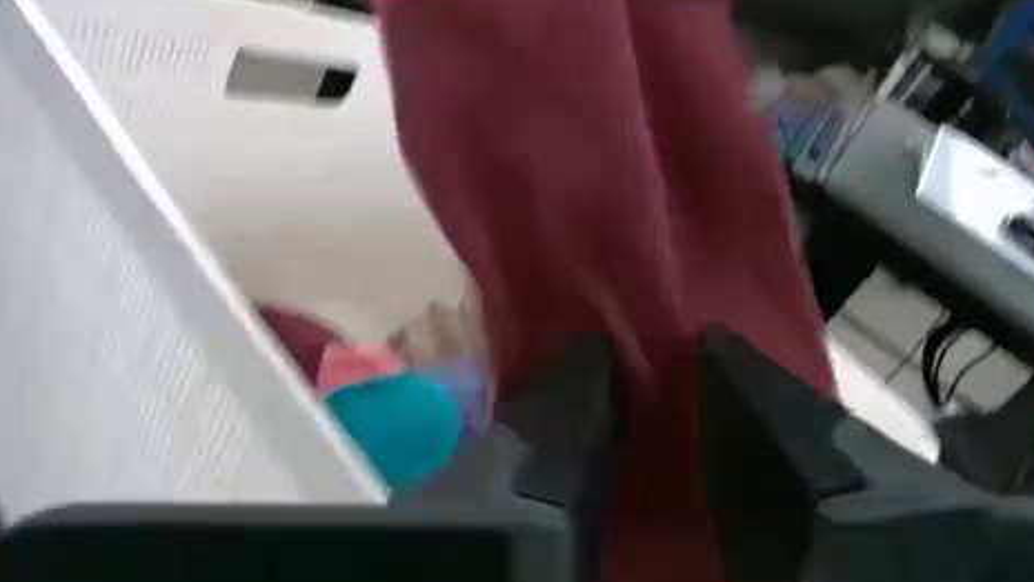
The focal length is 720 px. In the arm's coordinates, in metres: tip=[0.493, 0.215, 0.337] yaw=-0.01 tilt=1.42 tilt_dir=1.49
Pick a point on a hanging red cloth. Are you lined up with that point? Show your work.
Hanging red cloth: pixel (657, 387)
Spot straight below the gripper: (644, 360)
Gap right in the image ≈ -0.001 m
Gap up in the image ≈ -0.010 m
Image right, in the arm's axes = (cos(yaw), sin(yaw)) = (cos(-0.01), sin(-0.01)) = (1.000, -0.010)
Image up, in the arm's axes = (-sin(yaw), cos(yaw)) = (0.010, 1.000)
Move = gap right * image right + gap up * image up = -0.001 * (1.000, -0.010) + (-0.010) * (0.010, 1.000) = (-0.001, -0.010) m
New position = tip + move = (0.493, 0.215) + (-0.001, -0.010) = (0.492, 0.205) m
Length of the move = sqrt((-0.001)^2 + (-0.010)^2) = 0.010 m
Lined up (within 0.02 m)? 0.010 < 0.02, so yes
